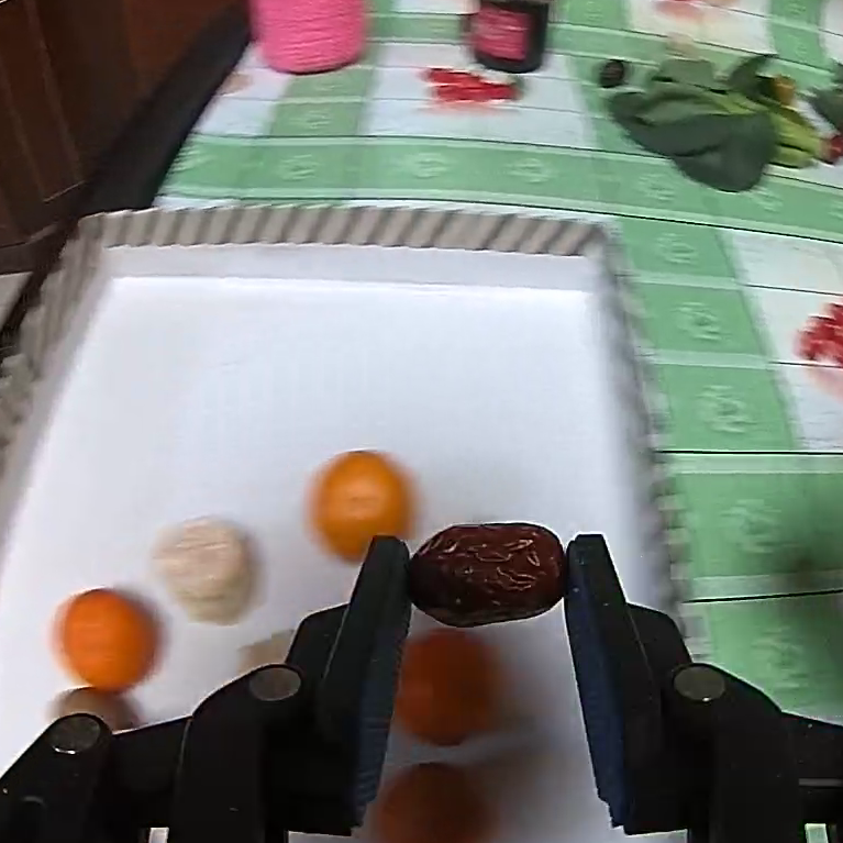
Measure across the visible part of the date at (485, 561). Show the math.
Actual size ~ 1.8 cm
Edge pixels: (484, 524), (488, 624)
Size in pixels = sqrt((488 - 484)**2 + (624 - 524)**2) = 100 px
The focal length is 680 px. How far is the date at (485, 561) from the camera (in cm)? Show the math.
Depth = focal length * actual size / size in pixels = 680 * 1.8 / 100 = 12.2 cm
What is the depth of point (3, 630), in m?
0.17
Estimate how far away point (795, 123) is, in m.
0.38
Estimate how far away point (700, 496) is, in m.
0.24
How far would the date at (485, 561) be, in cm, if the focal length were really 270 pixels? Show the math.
Depth = focal length * actual size / size in pixels = 270 * 1.8 / 100 = 4.9 cm
